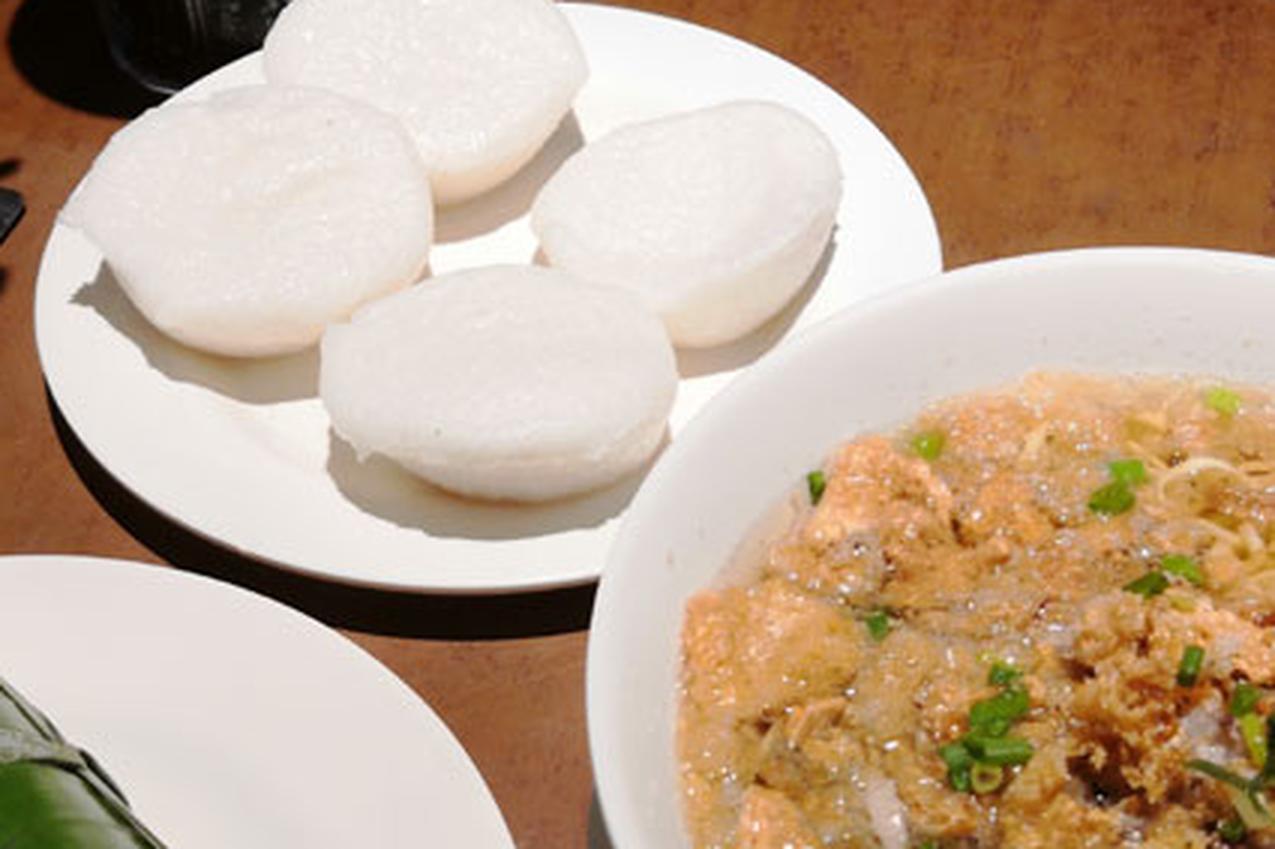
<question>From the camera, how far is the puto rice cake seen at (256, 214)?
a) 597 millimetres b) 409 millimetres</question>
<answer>b</answer>
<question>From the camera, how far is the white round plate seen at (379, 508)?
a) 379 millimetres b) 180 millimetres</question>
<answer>a</answer>
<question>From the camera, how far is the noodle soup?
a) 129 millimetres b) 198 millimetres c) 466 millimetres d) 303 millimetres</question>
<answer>d</answer>
